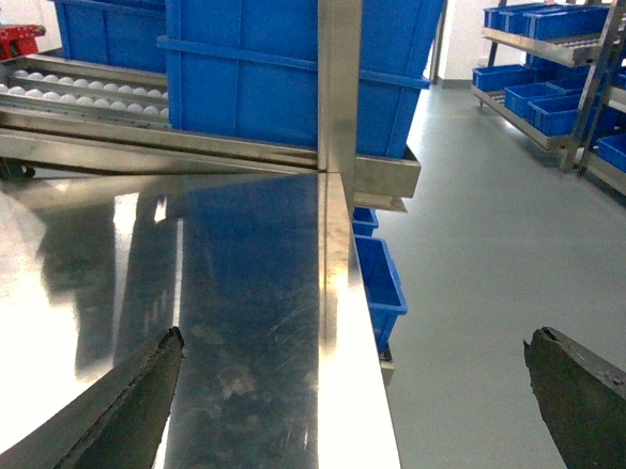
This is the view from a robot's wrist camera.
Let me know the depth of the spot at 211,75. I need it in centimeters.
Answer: Approximately 76 cm.
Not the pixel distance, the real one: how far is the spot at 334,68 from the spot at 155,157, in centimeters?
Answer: Roughly 34 cm.
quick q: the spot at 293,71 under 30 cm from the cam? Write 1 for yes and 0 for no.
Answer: 0
